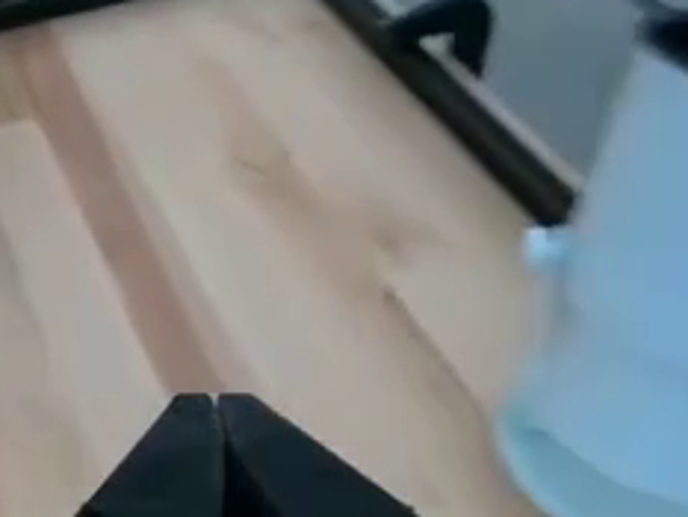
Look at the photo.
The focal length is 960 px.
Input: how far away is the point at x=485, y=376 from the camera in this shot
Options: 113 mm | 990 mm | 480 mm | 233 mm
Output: 480 mm
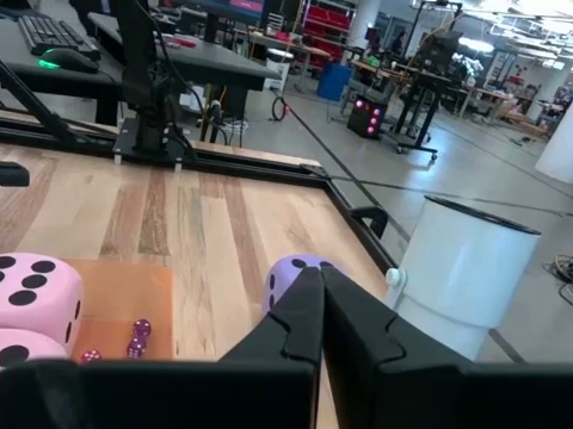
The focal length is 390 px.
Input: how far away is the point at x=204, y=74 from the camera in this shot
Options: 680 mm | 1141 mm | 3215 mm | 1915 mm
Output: 1141 mm
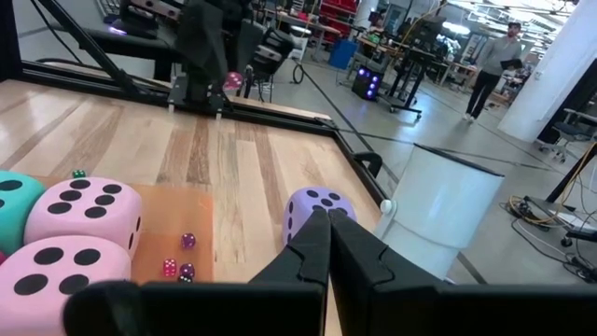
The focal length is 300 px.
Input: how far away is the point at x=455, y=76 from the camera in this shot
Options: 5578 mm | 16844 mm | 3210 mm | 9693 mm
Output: 5578 mm
